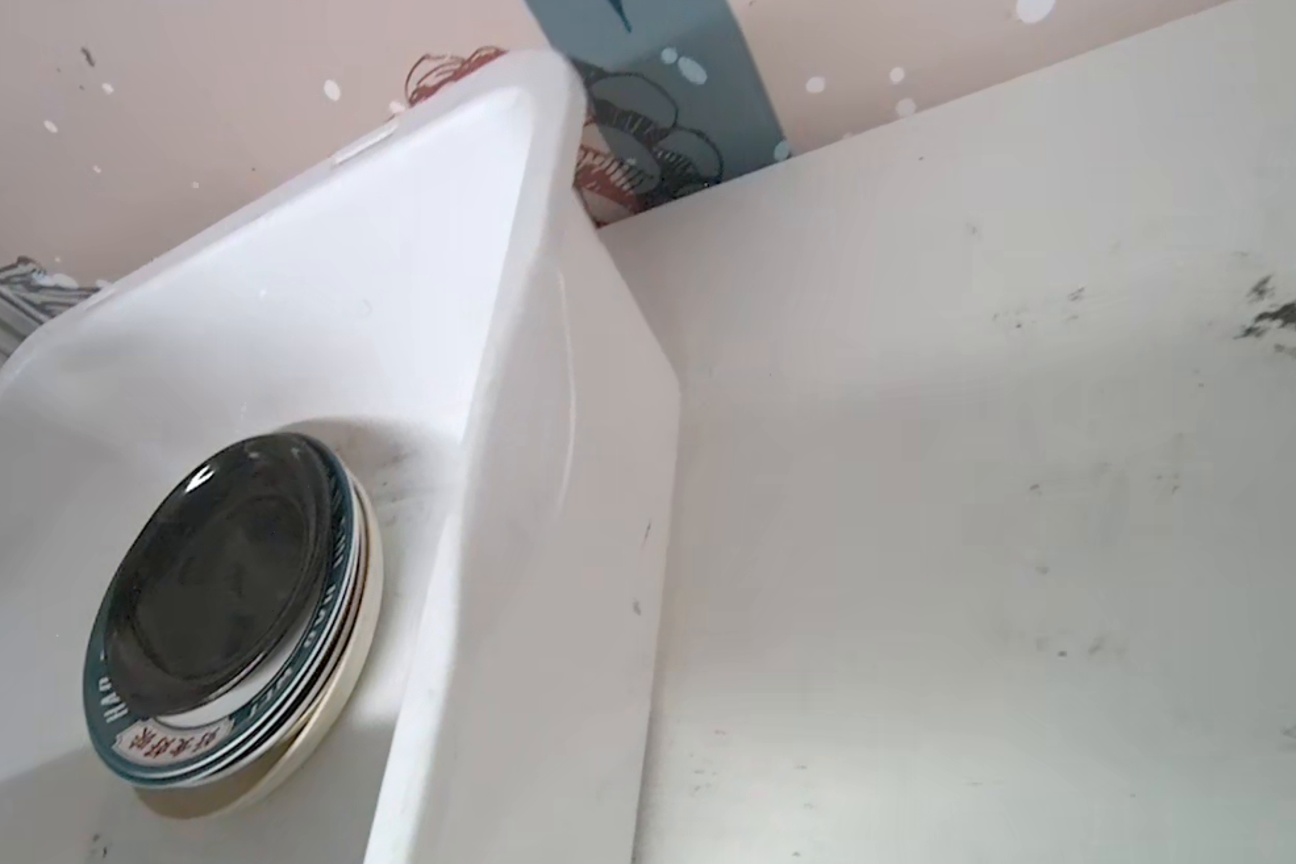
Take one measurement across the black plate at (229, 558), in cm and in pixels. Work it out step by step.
Real span ≈ 15.9 cm
Opposite edges: (111, 683), (334, 460)
Apparent span = sqrt((334 - 111)^2 + (683 - 460)^2) = 315 px
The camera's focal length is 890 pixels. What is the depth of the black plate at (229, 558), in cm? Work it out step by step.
Distance = focal length * real span / apparent span = 890 * 15.9 / 315 = 44.9 cm
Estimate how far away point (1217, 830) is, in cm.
23.1
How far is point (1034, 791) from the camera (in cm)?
25.8
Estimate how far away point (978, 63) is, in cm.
38.9
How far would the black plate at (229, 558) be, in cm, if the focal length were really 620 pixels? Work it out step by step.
Distance = focal length * real span / apparent span = 620 * 15.9 / 315 = 31.3 cm
